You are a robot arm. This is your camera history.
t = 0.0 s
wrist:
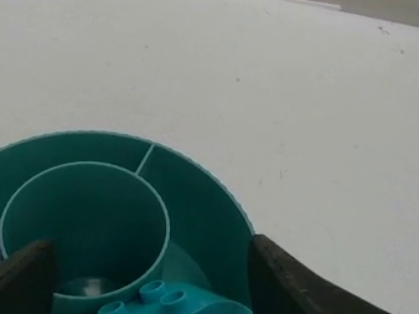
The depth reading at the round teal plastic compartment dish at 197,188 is 23.9 centimetres.
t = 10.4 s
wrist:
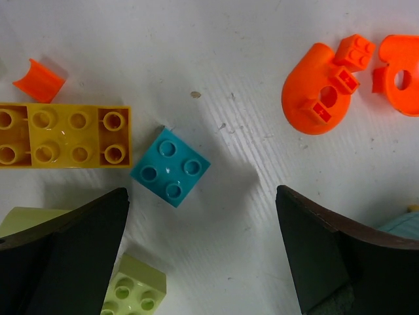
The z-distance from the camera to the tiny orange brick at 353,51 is 15.1 centimetres.
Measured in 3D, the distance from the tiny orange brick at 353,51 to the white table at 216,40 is 8.1 centimetres.
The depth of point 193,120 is 15.3 centimetres.
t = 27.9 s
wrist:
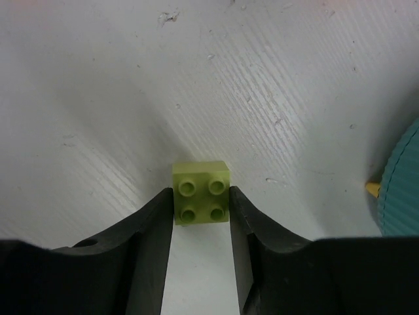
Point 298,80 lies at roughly 15.2 centimetres from the camera.
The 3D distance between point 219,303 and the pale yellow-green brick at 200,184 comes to 10.5 centimetres.
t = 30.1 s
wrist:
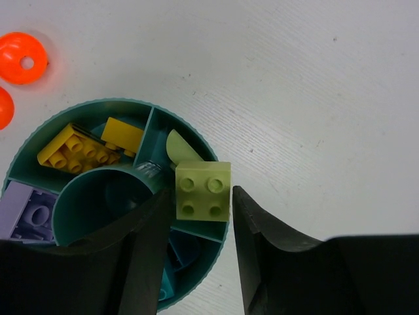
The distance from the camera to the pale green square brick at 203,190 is 14.3 centimetres.
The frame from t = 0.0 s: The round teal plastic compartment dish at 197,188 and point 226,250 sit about 3.3 centimetres from each other.
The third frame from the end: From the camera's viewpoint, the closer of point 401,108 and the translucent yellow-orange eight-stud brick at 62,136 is the translucent yellow-orange eight-stud brick at 62,136.
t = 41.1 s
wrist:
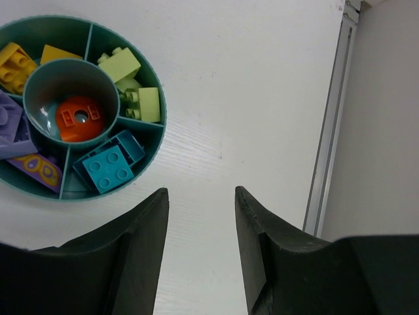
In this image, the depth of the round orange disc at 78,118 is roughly 25.7 centimetres.
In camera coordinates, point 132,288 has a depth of 8.3 centimetres.
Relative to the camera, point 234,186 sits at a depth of 37.3 centimetres.
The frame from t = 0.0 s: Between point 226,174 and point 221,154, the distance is 2.0 centimetres.
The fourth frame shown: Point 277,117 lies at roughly 27.5 centimetres from the camera.
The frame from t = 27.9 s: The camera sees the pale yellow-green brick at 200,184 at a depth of 14.0 centimetres.
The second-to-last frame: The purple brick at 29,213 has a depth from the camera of 15.3 centimetres.
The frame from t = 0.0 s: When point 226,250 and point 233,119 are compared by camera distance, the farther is point 233,119.
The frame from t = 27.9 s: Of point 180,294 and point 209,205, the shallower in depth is point 209,205.
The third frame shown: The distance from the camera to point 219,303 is 18.8 centimetres.
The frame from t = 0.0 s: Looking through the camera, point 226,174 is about 37.2 centimetres away.
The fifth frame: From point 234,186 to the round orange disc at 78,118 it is 21.8 centimetres.
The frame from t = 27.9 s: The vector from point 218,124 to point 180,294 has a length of 12.2 centimetres.
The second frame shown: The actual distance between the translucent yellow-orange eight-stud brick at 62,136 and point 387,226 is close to 20.0 centimetres.
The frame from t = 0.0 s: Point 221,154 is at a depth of 38.6 centimetres.
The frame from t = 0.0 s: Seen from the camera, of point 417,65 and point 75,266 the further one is point 417,65.
